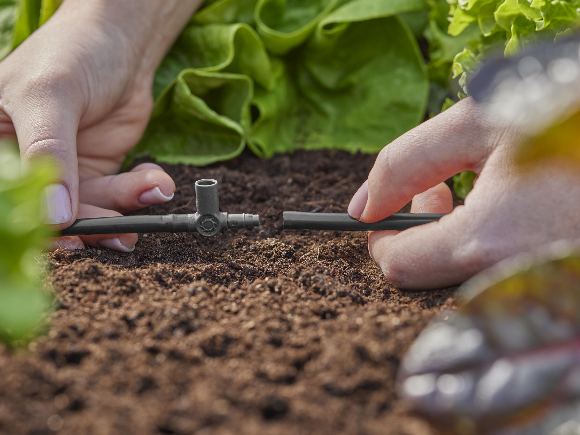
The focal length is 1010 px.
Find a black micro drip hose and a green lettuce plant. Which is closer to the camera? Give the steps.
Black micro drip hose: at (352, 223), depth: about 35.4 cm
Green lettuce plant: at (257, 16), depth: about 47.6 cm
Compare the depths: 35.4 < 47.6
Answer: black micro drip hose
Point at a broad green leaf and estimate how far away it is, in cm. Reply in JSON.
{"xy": [348, 82], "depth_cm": 49.0}
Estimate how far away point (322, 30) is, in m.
0.472
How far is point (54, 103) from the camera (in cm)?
38.6
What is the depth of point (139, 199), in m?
0.404
